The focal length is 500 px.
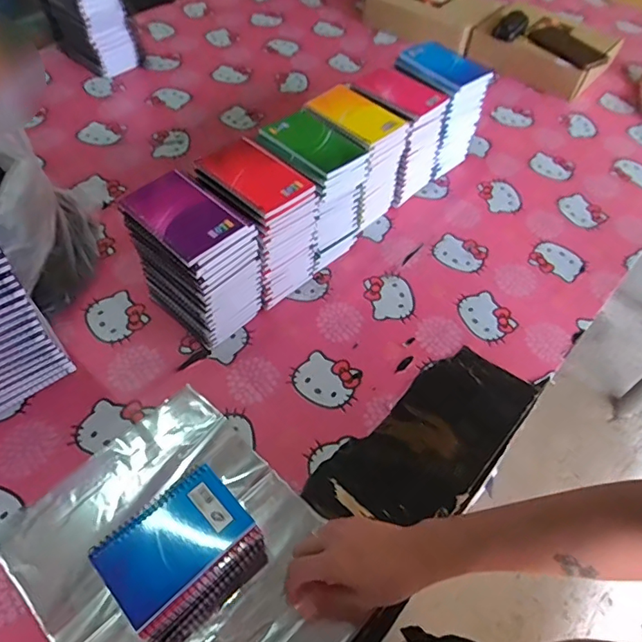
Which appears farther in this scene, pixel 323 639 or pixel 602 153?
pixel 602 153

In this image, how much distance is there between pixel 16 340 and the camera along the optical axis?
0.554 m

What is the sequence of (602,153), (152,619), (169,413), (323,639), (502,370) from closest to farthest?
(152,619) → (323,639) → (169,413) → (502,370) → (602,153)

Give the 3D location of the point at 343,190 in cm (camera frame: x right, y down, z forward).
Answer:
(3.1, -17.9, 68.7)

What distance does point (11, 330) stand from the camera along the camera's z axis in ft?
1.783

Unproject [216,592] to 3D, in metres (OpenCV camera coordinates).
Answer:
(-0.100, 0.260, 0.482)

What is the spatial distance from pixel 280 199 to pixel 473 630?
1.280 metres

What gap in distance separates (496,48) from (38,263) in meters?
1.068

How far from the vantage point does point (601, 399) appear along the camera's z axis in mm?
1815

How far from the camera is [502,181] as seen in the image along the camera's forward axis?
920mm

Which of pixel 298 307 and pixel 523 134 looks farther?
pixel 523 134

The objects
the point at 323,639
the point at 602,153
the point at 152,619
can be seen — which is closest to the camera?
the point at 152,619

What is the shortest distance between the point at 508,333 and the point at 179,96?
806mm

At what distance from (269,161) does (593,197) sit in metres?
0.638

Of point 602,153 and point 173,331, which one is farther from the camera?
point 602,153

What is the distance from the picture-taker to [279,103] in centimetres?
104.8

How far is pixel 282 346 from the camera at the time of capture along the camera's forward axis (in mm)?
680

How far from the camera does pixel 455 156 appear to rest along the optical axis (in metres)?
0.904

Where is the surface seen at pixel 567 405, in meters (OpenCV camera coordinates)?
(0.841, 0.289, 1.720)

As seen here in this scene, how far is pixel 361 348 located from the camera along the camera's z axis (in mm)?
682

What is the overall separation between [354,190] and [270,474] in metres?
0.401

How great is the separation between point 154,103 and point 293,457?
0.809 metres

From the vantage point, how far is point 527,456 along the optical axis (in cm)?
165.2
